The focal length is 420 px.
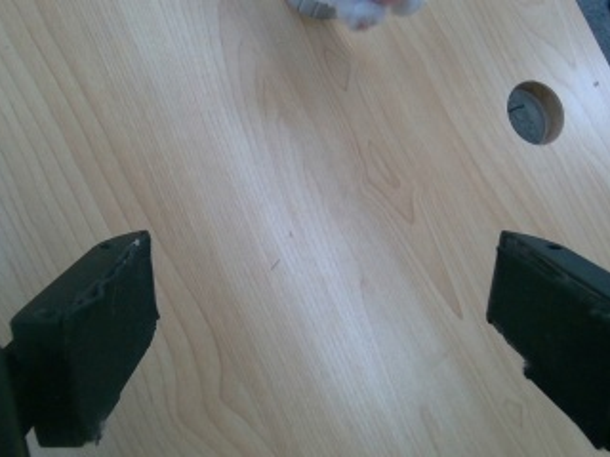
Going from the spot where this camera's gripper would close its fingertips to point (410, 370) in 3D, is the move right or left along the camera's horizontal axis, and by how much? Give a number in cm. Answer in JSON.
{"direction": "right", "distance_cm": 6.4}

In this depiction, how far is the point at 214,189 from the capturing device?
24.9 centimetres

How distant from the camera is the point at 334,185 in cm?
26.9

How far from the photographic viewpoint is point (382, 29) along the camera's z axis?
0.292 m

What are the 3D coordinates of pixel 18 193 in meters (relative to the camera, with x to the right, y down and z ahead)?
(-0.160, -0.020, 0.221)

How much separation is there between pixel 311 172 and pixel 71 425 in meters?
0.217

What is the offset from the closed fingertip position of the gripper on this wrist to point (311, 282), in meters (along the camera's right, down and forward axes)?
(0.001, 0.025, 0.145)

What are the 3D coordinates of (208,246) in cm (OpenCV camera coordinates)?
(-5.8, 1.1, 24.4)

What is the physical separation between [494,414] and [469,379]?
2.9cm

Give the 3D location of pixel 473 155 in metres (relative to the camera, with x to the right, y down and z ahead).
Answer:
(0.119, -0.052, 0.299)

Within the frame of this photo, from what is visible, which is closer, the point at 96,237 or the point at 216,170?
the point at 96,237

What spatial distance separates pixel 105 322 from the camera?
7.1 centimetres

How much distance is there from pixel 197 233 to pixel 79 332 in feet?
0.600

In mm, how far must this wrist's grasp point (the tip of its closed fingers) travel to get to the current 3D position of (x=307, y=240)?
148

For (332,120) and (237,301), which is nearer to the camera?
(237,301)

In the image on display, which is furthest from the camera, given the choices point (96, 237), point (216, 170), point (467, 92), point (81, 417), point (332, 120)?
point (467, 92)

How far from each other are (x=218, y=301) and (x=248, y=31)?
17.4cm

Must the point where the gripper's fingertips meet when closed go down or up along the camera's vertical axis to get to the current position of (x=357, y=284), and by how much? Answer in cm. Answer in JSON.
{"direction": "down", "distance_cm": 2.7}

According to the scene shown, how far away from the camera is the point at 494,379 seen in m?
0.283

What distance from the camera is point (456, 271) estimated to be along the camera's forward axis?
0.934 feet

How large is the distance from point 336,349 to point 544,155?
21.3 centimetres

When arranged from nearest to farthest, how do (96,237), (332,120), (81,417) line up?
(81,417) → (96,237) → (332,120)

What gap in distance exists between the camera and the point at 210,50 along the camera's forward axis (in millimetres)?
259

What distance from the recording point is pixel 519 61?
12.60 inches

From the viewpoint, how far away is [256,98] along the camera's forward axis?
0.263 meters

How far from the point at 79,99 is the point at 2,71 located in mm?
43

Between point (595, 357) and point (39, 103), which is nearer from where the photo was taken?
point (595, 357)
